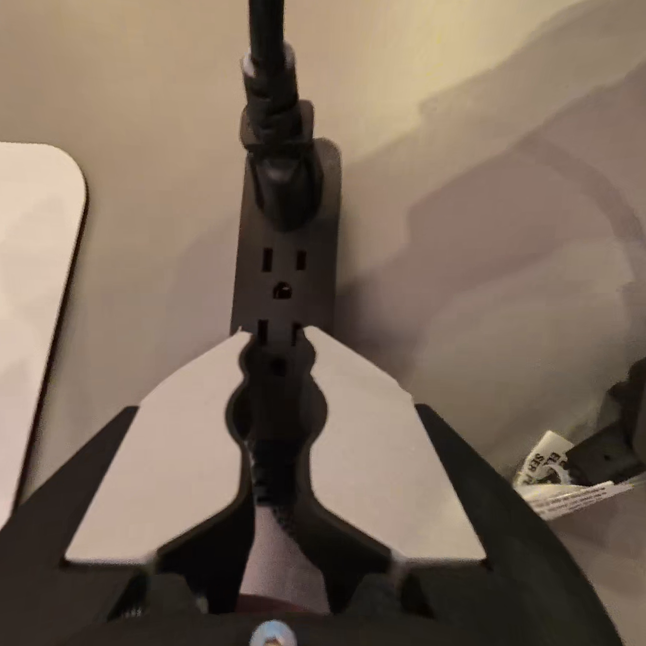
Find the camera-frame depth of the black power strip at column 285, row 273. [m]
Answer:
Roughly 0.152 meters.
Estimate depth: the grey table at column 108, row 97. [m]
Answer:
Roughly 0.203 meters.
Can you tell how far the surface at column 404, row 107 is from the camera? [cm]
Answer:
Roughly 19.7 centimeters.
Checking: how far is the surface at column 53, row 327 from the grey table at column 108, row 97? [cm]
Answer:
Roughly 11.9 centimeters.
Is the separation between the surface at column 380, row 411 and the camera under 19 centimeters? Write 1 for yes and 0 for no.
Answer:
1
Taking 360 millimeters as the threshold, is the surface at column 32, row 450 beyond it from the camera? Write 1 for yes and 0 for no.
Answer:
0
